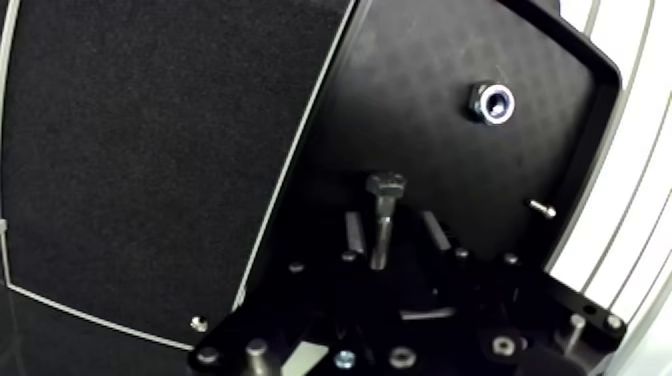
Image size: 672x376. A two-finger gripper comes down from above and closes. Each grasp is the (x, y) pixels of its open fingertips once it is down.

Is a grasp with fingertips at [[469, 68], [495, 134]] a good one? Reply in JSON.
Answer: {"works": true}

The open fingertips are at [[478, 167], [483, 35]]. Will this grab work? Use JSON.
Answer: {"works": true}

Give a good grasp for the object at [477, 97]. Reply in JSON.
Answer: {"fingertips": [[477, 143], [492, 60]]}

